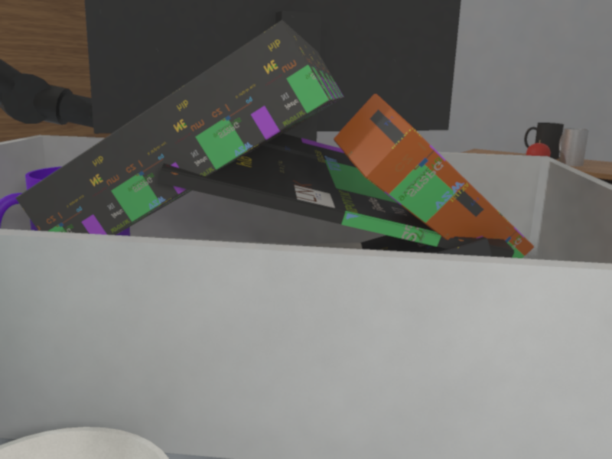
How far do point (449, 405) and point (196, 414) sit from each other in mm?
133

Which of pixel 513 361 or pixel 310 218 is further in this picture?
pixel 310 218

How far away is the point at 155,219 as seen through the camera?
68.9 centimetres

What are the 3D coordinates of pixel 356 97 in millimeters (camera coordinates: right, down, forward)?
(73, -193, 822)

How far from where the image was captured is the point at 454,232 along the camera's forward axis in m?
0.382

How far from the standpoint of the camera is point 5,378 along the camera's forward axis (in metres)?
0.306

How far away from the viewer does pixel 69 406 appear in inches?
12.09

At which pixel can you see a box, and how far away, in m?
(421,177), 0.335 m

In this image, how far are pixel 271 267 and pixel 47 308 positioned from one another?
0.121 metres

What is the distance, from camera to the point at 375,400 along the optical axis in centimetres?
28.8

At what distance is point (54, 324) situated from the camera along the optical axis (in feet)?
0.966

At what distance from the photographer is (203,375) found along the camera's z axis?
0.965 ft

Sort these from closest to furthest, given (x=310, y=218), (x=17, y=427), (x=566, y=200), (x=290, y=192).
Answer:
(x=17, y=427)
(x=290, y=192)
(x=566, y=200)
(x=310, y=218)

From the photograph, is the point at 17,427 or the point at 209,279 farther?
the point at 17,427

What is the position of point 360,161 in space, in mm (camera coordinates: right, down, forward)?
(31, -39, 324)

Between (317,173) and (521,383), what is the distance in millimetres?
215

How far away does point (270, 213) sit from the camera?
673 millimetres

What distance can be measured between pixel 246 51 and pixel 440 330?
19.4 centimetres
